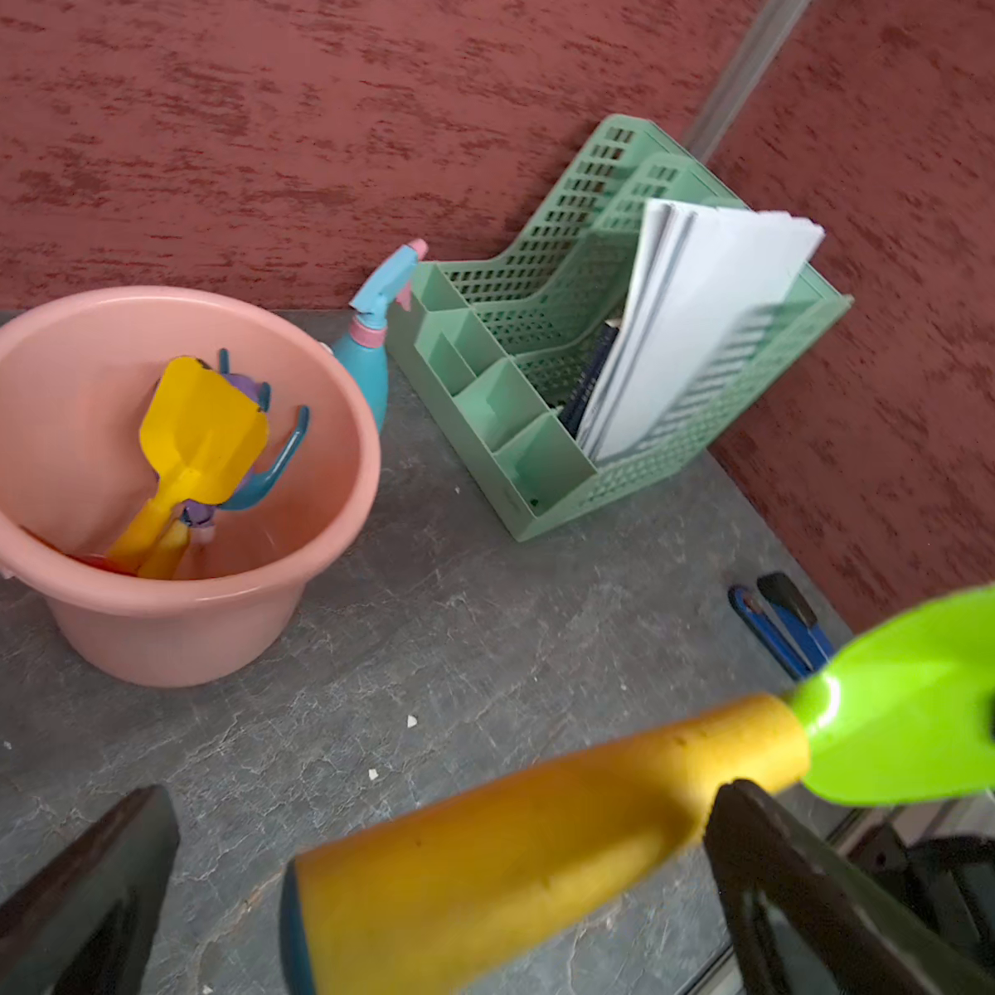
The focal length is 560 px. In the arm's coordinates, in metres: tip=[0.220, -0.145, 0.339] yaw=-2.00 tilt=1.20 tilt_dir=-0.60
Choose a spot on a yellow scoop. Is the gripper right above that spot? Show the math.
Yellow scoop: at (201, 433)
Going straight down, the gripper lands at: (442, 810)
Error right in the image ≈ -0.084 m
Error up in the image ≈ 0.234 m
Image right, in the arm's axes = (cos(yaw), sin(yaw)) = (cos(-2.00), sin(-2.00)) = (-0.416, -0.909)
Image up, in the arm's axes = (-sin(yaw), cos(yaw)) = (0.909, -0.416)
Move = error right × image right + error up × image up = -0.084 × (-0.416, -0.909) + 0.234 × (0.909, -0.416) = (0.248, -0.021) m
Target = tip + move = (0.220, -0.145) + (0.248, -0.021) = (0.468, -0.166) m
Length of the move = √(0.248² + (-0.021)²) = 0.249 m
Lined up (within 0.02 m)? 0.249 ≥ 0.02, so no
